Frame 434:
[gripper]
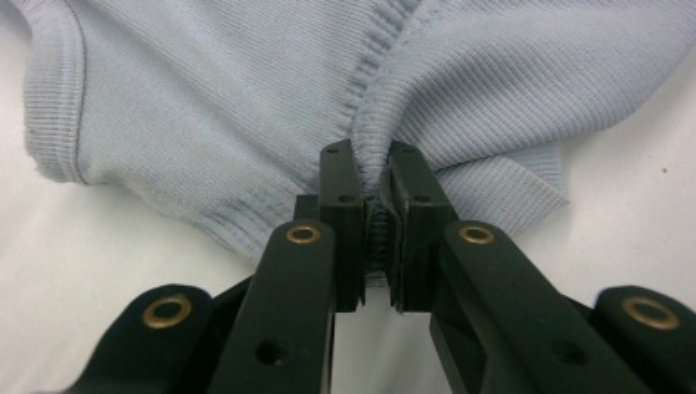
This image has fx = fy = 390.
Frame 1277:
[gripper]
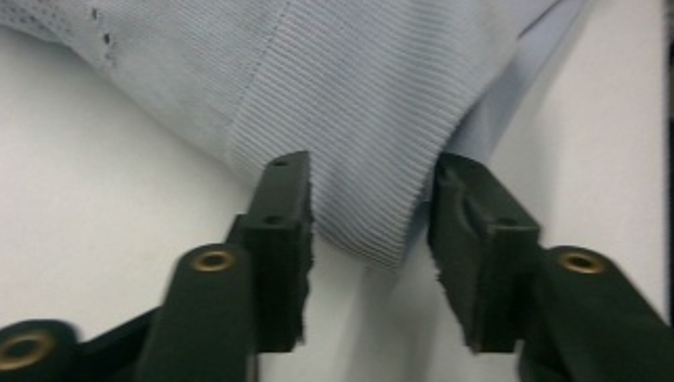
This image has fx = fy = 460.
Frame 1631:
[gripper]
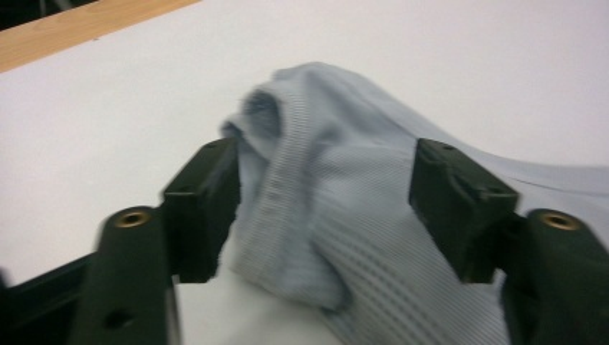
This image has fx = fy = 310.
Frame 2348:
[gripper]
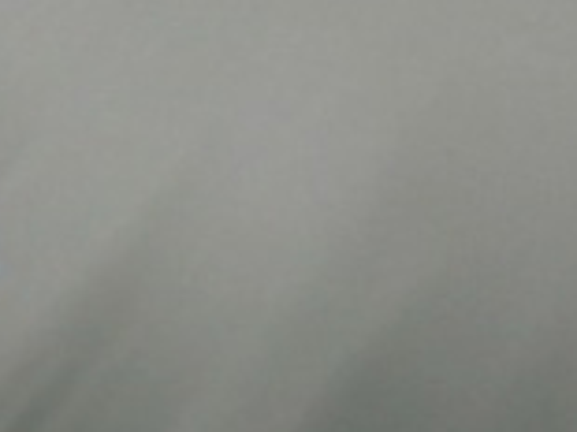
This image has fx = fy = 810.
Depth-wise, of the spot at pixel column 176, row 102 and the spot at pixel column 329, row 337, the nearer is the spot at pixel column 329, row 337.
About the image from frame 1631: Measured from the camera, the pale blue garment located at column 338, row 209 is 0.131 m away.
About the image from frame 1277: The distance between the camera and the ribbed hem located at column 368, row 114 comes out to 0.107 m.
